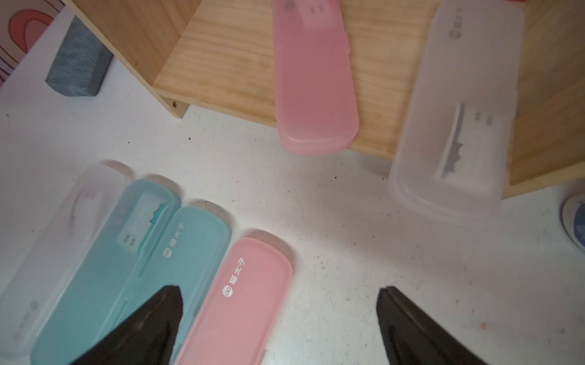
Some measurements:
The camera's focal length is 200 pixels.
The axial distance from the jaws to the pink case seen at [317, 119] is 13.0cm.
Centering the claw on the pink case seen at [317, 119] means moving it 3.1cm to the right and 5.2cm up.
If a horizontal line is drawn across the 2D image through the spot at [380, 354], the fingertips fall above it.
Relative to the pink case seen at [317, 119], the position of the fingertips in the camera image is lower.
